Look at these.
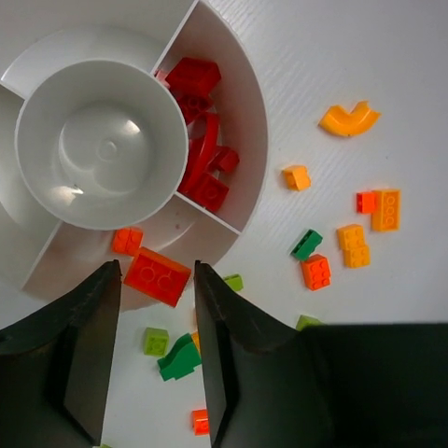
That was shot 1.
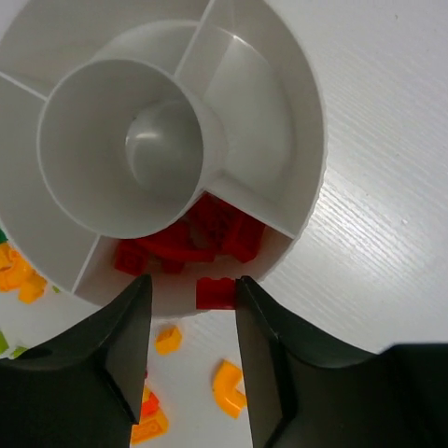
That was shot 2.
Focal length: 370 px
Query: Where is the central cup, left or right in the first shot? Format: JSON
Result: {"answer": "left"}
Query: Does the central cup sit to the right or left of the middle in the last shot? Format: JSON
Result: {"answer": "left"}
